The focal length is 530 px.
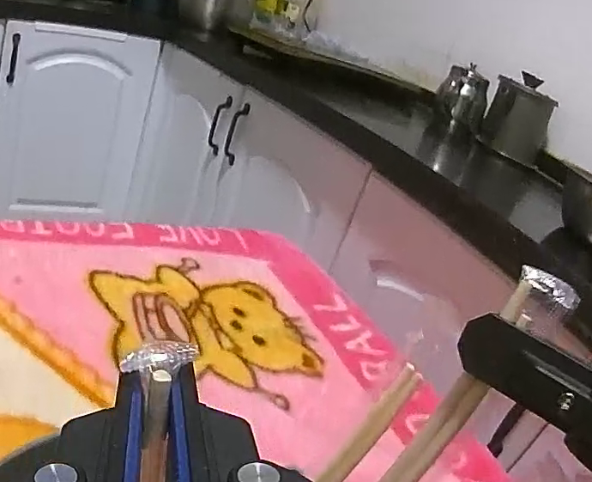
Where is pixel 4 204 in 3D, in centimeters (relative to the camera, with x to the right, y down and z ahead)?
(-78.6, -10.6, 128.3)

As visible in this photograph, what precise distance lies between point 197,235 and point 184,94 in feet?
2.169

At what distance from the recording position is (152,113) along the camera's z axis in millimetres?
1348

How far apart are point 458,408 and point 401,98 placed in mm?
1108

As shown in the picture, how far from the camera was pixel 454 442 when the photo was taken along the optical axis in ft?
1.529

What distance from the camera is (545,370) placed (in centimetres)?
13.2

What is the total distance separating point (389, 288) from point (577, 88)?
691 mm

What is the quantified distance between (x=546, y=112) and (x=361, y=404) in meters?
0.783

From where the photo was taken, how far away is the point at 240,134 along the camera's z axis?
1.001 m

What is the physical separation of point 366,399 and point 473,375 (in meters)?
0.346

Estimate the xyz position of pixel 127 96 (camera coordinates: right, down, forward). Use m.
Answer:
(-0.429, -0.383, 1.303)

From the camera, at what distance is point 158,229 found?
0.618 m

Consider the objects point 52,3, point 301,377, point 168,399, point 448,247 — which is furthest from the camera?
point 52,3

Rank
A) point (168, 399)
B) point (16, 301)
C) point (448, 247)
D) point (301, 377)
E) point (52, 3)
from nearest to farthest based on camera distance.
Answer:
1. point (168, 399)
2. point (16, 301)
3. point (301, 377)
4. point (448, 247)
5. point (52, 3)

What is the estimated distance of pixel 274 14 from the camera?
160.9 centimetres

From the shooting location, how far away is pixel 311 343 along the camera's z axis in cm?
53.2

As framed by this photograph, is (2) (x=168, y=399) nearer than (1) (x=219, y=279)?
Yes

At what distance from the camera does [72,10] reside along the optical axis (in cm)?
112.0

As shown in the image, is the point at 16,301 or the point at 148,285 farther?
the point at 148,285

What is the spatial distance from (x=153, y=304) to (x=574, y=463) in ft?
1.512

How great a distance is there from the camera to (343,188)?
76.7 centimetres

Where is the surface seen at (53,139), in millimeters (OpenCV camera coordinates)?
(-622, -272, 1259)

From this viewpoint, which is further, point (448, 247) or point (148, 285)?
point (448, 247)
